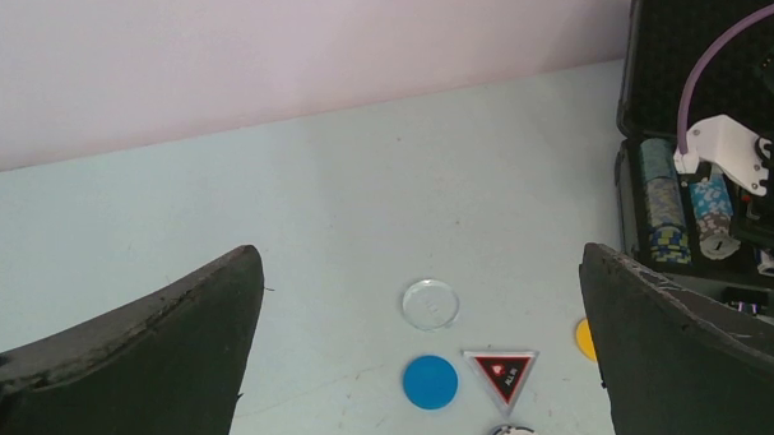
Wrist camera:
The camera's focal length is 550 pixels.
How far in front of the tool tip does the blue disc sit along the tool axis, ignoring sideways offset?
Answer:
Projected onto the approach axis, the distance from the fingertips to the blue disc comes to 103 mm.
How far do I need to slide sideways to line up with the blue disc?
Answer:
Seen from the wrist camera, the blue disc is offset from the fingertips by 4 mm to the right.
